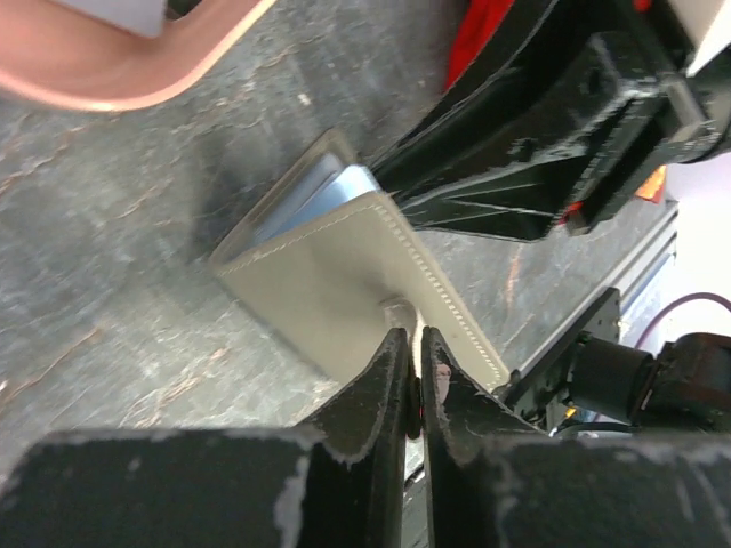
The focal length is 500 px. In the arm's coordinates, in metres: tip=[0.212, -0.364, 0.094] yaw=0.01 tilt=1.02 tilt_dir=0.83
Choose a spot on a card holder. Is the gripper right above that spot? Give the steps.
Card holder: pixel (339, 280)
Spot straight below the gripper: (320, 309)
Gap right in the picture ~ 0.001 m
Gap up in the picture ~ 0.013 m
Picture right, in the arm's axes = (cos(yaw), sin(yaw)) = (cos(0.01), sin(0.01)) = (1.000, 0.010)
Picture up, in the arm's axes = (-sin(yaw), cos(yaw)) = (-0.010, 1.000)
Move = gap right * picture right + gap up * picture up = 0.001 * (1.000, 0.010) + 0.013 * (-0.010, 1.000) = (0.001, 0.013) m
New position = tip + move = (0.212, -0.364) + (0.001, 0.013) = (0.213, -0.351) m
Length of the move = sqrt(0.001**2 + 0.013**2) = 0.013 m
Lined up (within 0.02 m)? 0.013 < 0.02, so yes
